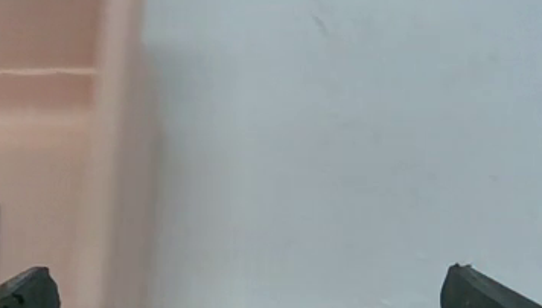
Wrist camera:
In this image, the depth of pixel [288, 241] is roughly 14.7 in.
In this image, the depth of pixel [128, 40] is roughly 10.6 in.
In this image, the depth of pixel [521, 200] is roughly 14.7 in.
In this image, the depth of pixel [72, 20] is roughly 13.0 in.
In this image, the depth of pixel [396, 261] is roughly 14.4 in.
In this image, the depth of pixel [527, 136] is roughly 15.2 in.
